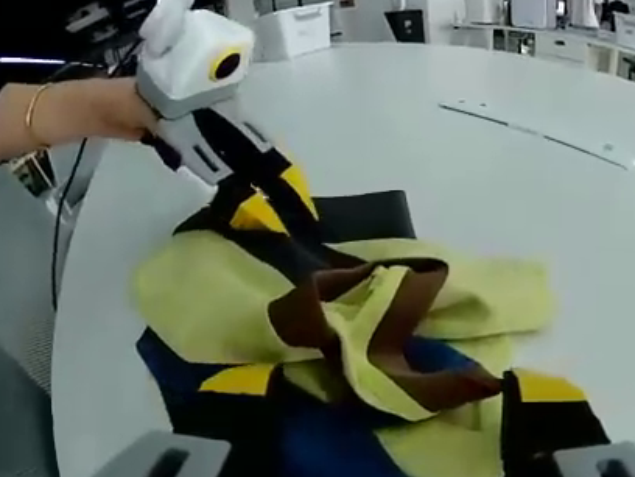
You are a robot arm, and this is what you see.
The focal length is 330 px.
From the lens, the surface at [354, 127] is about 42.8 centimetres away.
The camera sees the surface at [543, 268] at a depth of 16.9 centimetres.
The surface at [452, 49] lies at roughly 89.9 centimetres from the camera.
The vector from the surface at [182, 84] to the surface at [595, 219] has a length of 32.0 centimetres.
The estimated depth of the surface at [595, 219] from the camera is 19.0 centimetres.
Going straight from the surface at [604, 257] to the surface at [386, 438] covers 19.1 centimetres.
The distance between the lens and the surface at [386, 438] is 9.9 centimetres.
